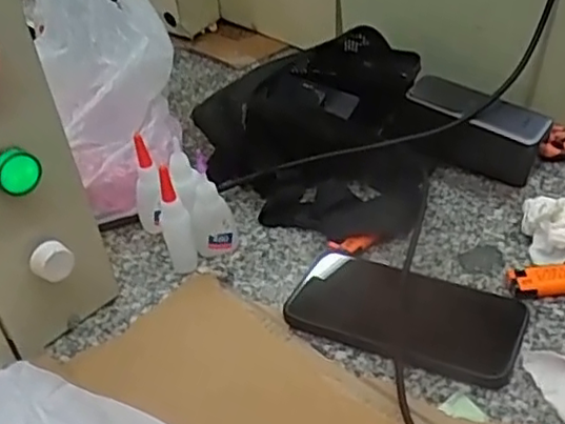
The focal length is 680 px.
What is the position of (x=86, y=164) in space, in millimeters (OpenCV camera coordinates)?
(-170, -41, 610)

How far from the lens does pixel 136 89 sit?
66.7 centimetres

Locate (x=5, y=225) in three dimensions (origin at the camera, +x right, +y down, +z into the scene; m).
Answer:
(-0.177, 0.009, 0.451)

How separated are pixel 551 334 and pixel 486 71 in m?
0.376

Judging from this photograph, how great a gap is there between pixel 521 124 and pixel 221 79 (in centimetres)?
41.0

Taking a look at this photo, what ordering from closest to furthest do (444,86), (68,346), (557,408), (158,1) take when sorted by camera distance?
(557,408)
(68,346)
(444,86)
(158,1)

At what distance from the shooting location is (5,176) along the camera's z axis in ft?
1.401

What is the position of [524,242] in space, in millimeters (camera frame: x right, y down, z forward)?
(197, 25, 540)

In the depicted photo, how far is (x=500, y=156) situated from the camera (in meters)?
0.608

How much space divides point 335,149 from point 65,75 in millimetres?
271

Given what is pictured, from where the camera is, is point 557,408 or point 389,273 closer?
point 557,408

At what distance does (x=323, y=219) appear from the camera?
58.8cm

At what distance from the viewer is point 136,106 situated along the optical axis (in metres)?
0.668

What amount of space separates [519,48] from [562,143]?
5.56 inches

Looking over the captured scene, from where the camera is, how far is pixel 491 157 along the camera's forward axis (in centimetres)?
61.2

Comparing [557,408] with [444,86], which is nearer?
[557,408]

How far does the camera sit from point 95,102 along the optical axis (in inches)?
25.57

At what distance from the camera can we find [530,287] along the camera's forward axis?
0.484m

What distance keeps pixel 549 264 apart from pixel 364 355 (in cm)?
16.8

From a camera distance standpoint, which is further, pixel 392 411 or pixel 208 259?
pixel 208 259

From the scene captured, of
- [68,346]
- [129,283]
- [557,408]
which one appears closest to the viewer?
[557,408]

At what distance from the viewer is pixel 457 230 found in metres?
0.565

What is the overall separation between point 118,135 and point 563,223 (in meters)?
0.407
